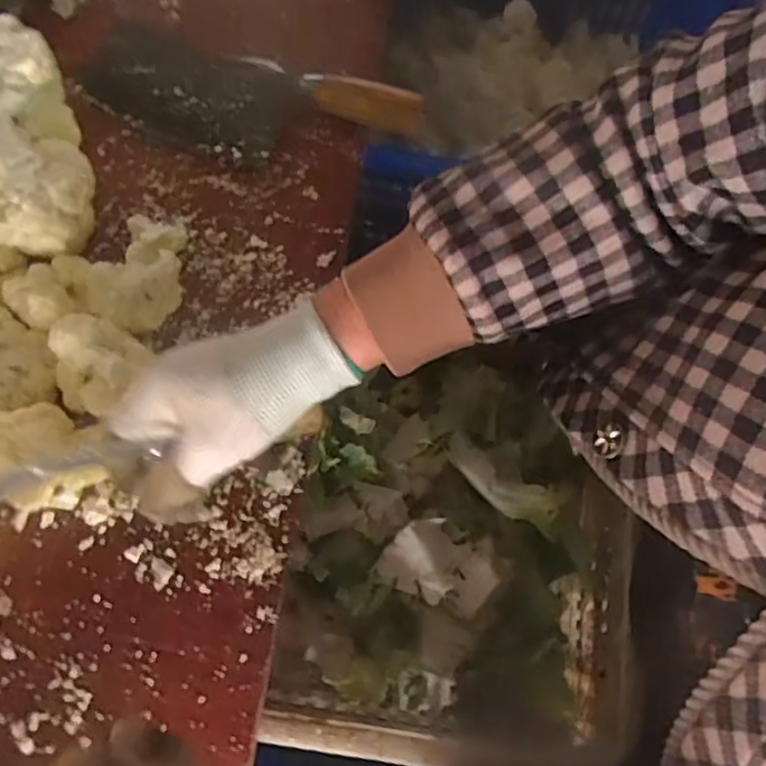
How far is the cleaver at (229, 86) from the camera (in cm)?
51.7
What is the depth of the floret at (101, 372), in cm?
41.7
